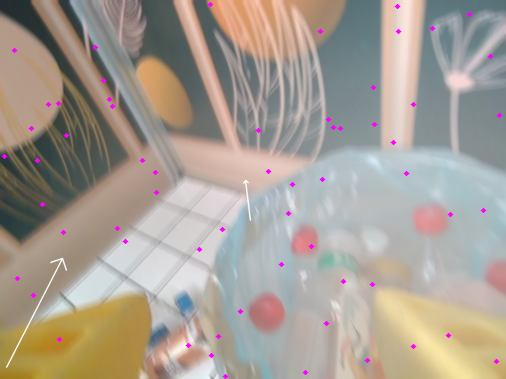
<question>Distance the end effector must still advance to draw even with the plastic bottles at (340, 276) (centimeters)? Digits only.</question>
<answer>14.6</answer>
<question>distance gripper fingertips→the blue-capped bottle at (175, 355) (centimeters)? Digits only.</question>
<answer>42.8</answer>
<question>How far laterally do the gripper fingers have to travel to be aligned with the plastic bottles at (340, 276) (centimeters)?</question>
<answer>right 7.5</answer>
